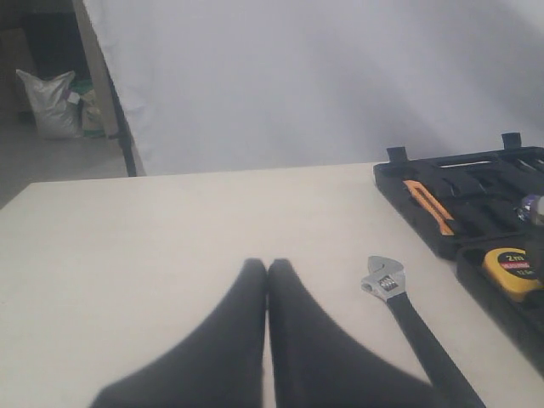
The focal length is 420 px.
Question: How far is the surface at (290, 286) from me, looking through this camera?
Answer: 10.2 cm

Question: How far away from the viewer does the surface at (172, 201) sit?
Answer: 56.9 cm

Question: Tell me: the surface at (530, 274) or the surface at (392, 200), which is nearer the camera?
Answer: The surface at (530, 274)

Question: Q: distance between the surface at (172, 201) and the surface at (392, 200)?
Answer: 28.6 cm

Question: Tell me the distance from the viewpoint to the surface at (393, 345).
Answer: 35.3 cm

Question: Say the depth of the surface at (358, 137).
Answer: 69.5 cm

